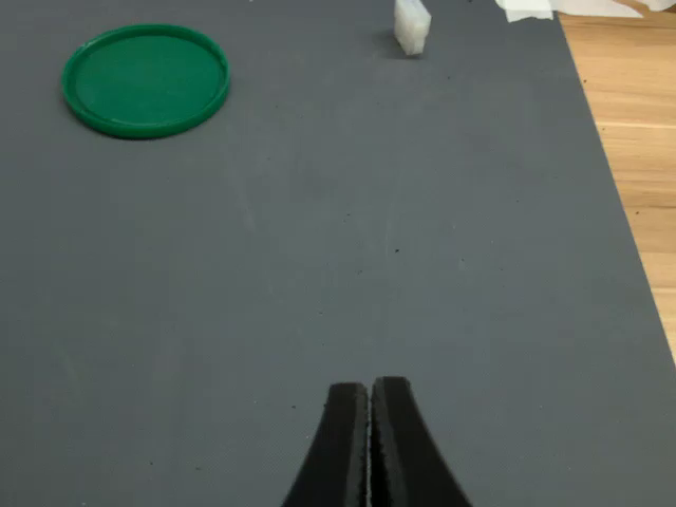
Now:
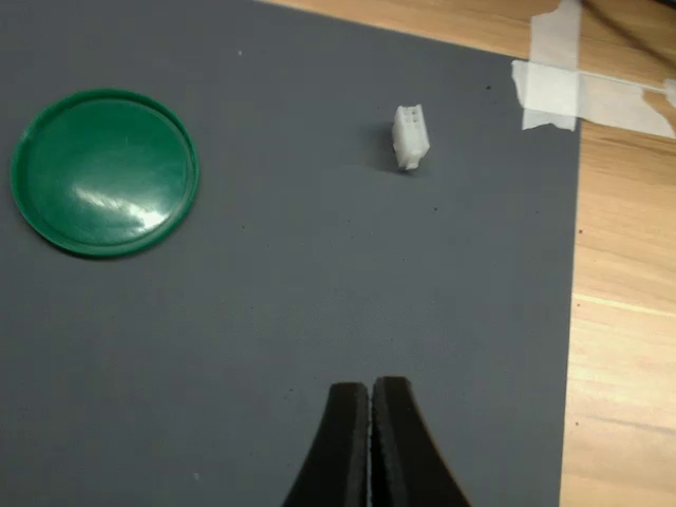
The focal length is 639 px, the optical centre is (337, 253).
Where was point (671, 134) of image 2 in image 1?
[639, 15]
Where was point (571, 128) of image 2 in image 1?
[550, 17]
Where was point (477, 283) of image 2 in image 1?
[501, 122]
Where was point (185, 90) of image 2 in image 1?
[209, 24]
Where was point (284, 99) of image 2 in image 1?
[296, 23]
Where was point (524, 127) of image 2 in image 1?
[509, 20]
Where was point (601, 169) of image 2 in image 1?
[587, 41]
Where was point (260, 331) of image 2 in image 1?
[304, 174]
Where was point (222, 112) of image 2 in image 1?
[243, 34]
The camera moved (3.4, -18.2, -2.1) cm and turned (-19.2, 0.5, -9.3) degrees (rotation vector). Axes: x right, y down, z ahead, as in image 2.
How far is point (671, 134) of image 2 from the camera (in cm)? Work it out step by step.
Same point in image 1: (639, 15)
Lens distortion: small
Without the rotation = (639, 15) rotated by (19.2, -0.5, 9.3) degrees = (751, -204)
Shift in y = -204 - 134 = -338 px
Pixels from centre = -204 - 253 = -457 px
Depth = (focal length * move down - pixels from centre * move ahead) / shift = (639 * (-18.2) - (-457) * (-2.1)) / (-338) = (-11629.8 - 959.7) / (-338) = -12589.5 / (-338) = 37.2 cm
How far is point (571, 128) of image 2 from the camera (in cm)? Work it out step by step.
Same point in image 1: (550, 17)
Lens distortion: small
Without the rotation = (550, 17) rotated by (19.2, -0.5, 9.3) degrees = (648, -221)
Shift in y = -221 - 128 = -349 px
Pixels from centre = -221 - 253 = -474 px
Depth = (focal length * move down - pixels from centre * move ahead) / shift = (639 * (-18.2) - (-474) * (-2.1)) / (-349) = (-11629.8 - 995.4) / (-349) = -12625.2 / (-349) = 36.2 cm
